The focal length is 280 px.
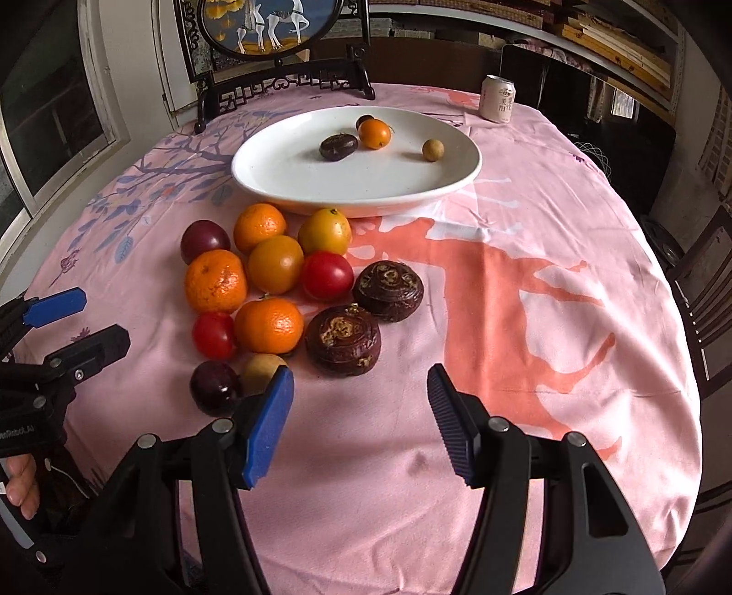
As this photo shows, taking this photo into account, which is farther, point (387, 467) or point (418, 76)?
point (418, 76)

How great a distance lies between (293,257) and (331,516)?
5.66 inches

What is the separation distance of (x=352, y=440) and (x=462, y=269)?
0.13 m

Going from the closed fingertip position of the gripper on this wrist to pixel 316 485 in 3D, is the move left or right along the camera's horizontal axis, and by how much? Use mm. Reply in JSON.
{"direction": "left", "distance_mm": 22}

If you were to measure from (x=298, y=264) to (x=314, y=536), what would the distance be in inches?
5.90

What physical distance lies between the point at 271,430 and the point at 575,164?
1.581 feet

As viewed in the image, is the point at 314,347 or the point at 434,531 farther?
the point at 314,347

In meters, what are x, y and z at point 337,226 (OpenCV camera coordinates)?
(-0.016, -0.047, 0.177)

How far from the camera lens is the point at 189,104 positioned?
1071mm

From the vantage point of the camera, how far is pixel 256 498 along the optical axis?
3.96 inches

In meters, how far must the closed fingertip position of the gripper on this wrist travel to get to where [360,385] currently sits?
0.02

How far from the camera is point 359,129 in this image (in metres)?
0.28

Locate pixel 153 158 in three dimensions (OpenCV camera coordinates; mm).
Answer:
(-423, -285, 399)

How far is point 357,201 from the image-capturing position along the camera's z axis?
0.597 feet

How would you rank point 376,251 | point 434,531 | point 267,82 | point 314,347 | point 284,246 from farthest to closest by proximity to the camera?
point 267,82
point 376,251
point 284,246
point 314,347
point 434,531

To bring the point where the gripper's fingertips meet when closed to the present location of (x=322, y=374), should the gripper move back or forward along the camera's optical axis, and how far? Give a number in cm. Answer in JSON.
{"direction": "forward", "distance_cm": 2.0}

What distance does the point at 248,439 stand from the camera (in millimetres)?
68

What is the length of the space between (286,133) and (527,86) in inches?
160.40

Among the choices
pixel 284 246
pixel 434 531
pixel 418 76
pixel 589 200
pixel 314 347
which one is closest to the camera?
pixel 434 531

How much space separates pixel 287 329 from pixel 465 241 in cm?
14.5

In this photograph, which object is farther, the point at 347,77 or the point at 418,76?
the point at 418,76

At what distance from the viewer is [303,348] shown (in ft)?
0.52

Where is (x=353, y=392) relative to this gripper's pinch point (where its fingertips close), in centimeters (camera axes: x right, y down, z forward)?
(-0.6, 1.3, 1.3)

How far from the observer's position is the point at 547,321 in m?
0.16

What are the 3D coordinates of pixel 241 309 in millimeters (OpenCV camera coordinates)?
(-64, 6, 141)

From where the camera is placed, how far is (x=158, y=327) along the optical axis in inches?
6.57

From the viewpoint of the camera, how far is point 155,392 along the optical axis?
13.6 cm
